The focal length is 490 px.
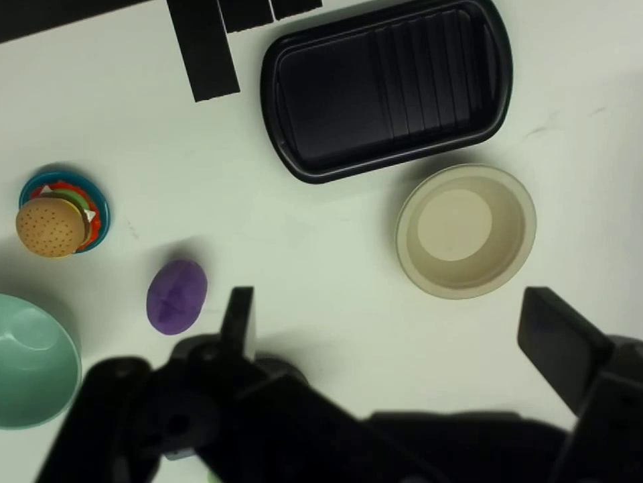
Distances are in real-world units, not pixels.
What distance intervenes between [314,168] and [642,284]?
442mm

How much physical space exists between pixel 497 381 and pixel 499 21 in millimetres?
445

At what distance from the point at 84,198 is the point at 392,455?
0.52 metres

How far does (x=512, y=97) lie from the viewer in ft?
1.81

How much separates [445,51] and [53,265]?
50.2 centimetres

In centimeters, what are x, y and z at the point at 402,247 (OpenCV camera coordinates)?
(9.1, 0.7, 56.5)

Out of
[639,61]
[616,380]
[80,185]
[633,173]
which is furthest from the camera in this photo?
[633,173]

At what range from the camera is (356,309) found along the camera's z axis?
2.036 ft

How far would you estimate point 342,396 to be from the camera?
0.66m

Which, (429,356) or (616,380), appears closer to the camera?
(616,380)

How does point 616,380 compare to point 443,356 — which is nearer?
point 616,380

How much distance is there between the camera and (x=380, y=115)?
540 millimetres

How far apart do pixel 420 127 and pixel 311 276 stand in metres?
0.21

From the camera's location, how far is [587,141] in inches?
22.65

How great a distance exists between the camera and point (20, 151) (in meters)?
0.52

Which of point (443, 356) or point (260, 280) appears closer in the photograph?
point (260, 280)

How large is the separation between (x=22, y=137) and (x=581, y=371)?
0.56 m

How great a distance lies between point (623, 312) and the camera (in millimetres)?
655

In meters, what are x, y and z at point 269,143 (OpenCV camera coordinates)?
(-0.058, -0.109, 0.542)

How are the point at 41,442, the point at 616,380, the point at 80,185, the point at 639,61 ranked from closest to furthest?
the point at 616,380 < the point at 80,185 < the point at 639,61 < the point at 41,442

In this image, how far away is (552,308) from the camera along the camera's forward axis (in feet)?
0.47

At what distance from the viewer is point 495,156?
22.51 inches

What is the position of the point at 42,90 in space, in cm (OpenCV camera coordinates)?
(-29.4, -15.9, 50.0)
